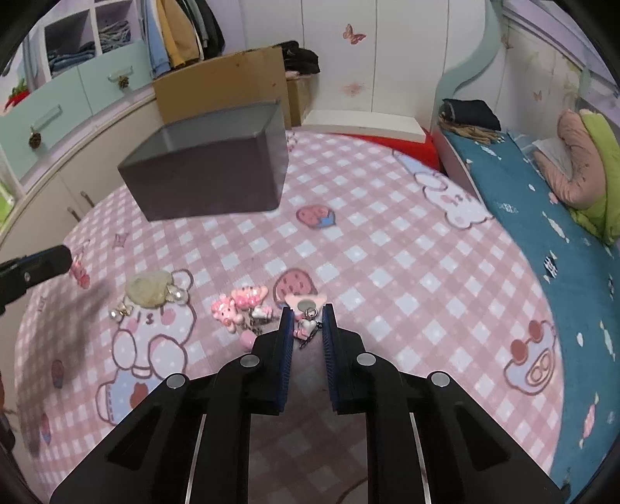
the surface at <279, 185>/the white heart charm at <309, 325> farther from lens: the surface at <279, 185>
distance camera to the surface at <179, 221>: 200 mm
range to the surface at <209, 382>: 72 mm
